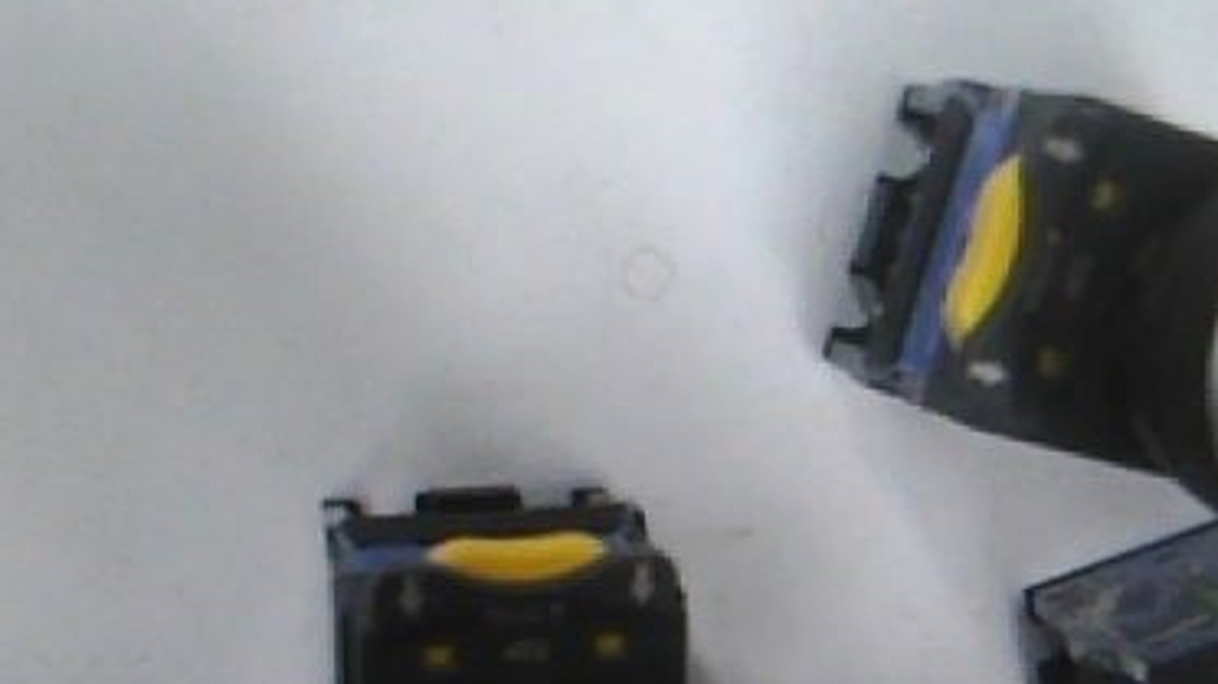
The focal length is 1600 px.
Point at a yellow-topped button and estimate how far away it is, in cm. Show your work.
Position in the image: (505, 561)
Edges: (437, 563), (607, 552)
Size in the image = sqrt((607 - 437)^2 + (563 - 552)^2) = 170 px
True size: about 1.4 cm
Distance from the camera = focal length * true size / size in the image = 1600 * 1.4 / 170 = 13.2 cm
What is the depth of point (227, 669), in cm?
16.1
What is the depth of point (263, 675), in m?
0.162
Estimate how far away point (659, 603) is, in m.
0.132
